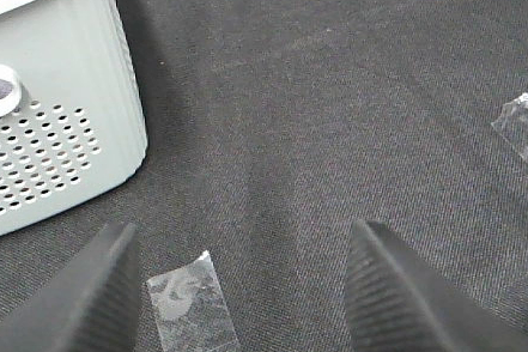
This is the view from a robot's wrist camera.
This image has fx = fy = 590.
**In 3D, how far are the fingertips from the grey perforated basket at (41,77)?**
The Euclidean distance from the gripper fingertips to the grey perforated basket is 24.2 cm.

